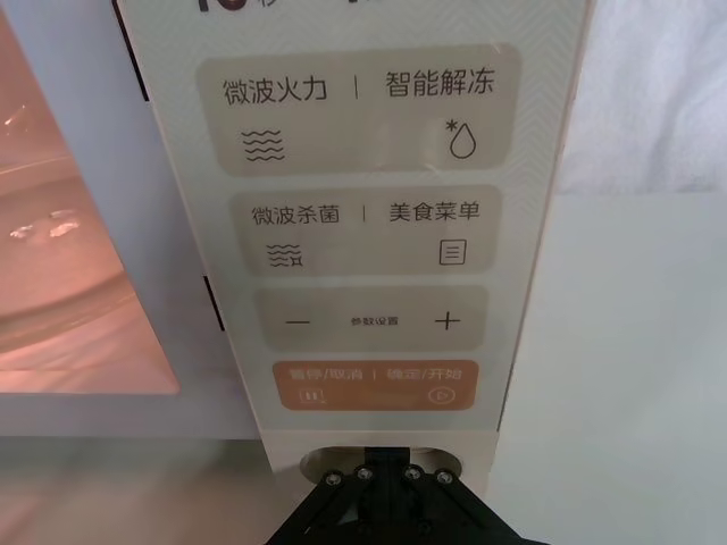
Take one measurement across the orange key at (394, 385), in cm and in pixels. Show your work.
Actual size ~ 5.9 cm
Opposite edges: (276, 385), (477, 385)
Size in pixels = 477 - 276 = 201 px
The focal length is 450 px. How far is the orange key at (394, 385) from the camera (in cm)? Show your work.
Depth = focal length * actual size / size in pixels = 450 * 5.9 / 201 = 13.2 cm
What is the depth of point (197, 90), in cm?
8.3
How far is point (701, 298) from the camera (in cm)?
28.3
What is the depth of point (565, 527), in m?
0.181
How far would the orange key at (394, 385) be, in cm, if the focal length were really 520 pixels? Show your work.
Depth = focal length * actual size / size in pixels = 520 * 5.9 / 201 = 15.3 cm
